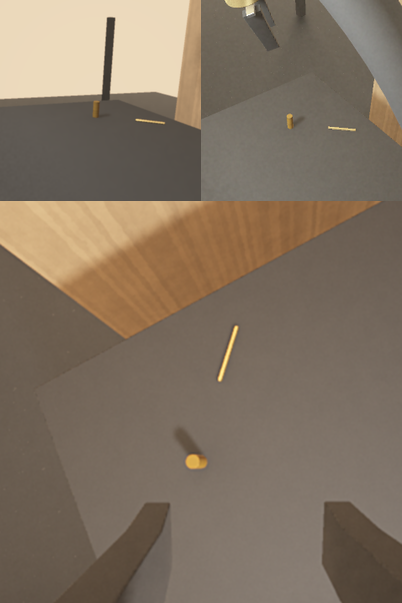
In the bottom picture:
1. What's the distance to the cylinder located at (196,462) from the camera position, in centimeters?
44.1 cm
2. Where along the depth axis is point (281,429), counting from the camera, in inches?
18.4 in
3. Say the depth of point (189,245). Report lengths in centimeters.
93.3 cm
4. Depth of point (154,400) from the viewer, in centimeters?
50.9 cm
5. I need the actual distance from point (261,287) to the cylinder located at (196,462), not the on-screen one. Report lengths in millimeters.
238 mm
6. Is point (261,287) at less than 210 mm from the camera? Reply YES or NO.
NO
